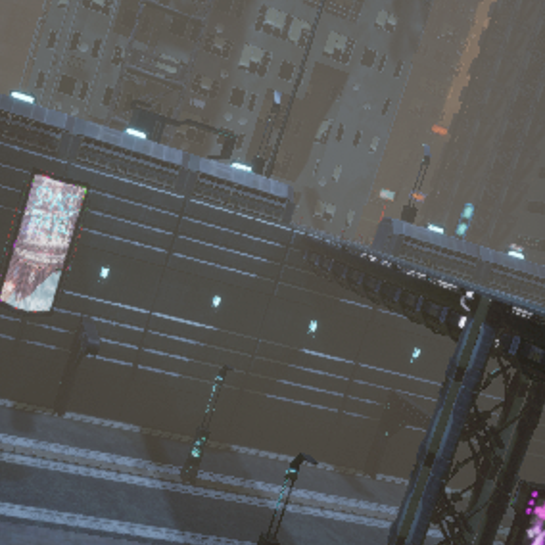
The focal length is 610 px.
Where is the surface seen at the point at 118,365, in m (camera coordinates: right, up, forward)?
(-7.87, -4.60, 30.38)

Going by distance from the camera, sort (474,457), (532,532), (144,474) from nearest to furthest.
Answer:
(474,457)
(532,532)
(144,474)

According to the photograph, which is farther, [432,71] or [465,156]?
[432,71]

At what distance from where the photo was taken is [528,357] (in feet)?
64.1

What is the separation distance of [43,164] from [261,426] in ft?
59.7

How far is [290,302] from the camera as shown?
1321 inches

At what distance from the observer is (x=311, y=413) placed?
116 ft

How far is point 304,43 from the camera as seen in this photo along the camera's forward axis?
149 feet

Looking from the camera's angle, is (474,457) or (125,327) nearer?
(474,457)

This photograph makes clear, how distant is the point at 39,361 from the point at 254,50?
90.0 feet

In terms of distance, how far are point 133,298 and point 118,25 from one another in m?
22.2

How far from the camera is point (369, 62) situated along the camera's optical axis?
47804 millimetres

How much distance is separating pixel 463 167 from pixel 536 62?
10733 mm

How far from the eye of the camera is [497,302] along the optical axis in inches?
819

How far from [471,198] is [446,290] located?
43.5 meters

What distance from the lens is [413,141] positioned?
80.5 metres

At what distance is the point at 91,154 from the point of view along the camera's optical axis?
27884 mm

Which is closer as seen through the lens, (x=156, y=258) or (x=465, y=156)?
(x=156, y=258)

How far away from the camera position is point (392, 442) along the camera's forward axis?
1495 inches

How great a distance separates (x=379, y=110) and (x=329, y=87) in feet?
14.5

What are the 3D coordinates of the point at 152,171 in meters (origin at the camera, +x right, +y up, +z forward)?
(-5.96, 4.99, 29.24)

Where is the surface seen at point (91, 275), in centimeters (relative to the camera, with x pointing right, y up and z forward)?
(-894, -10, 2905)

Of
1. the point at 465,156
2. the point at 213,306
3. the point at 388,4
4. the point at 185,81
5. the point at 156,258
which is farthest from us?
the point at 465,156
